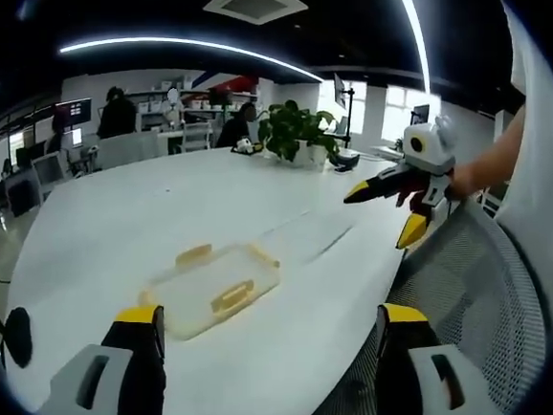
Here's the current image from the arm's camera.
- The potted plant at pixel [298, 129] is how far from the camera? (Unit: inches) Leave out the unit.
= 31.4
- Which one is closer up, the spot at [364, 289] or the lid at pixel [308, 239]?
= spot at [364, 289]
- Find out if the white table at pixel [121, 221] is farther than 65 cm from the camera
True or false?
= False.
